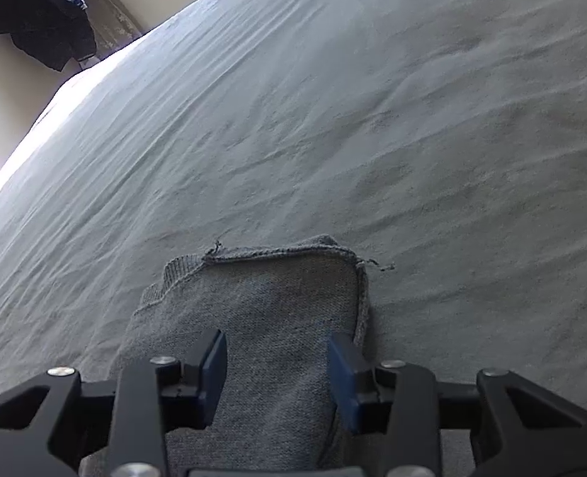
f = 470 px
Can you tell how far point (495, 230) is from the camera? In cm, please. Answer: About 22.9 cm
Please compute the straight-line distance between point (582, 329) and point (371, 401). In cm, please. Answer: About 13.4 cm
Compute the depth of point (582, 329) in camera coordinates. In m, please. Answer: About 0.170 m
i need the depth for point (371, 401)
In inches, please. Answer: About 3.5 in
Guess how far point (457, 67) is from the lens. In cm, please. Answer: About 33.7 cm
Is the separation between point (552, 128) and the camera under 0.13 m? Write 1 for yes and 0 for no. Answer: 0
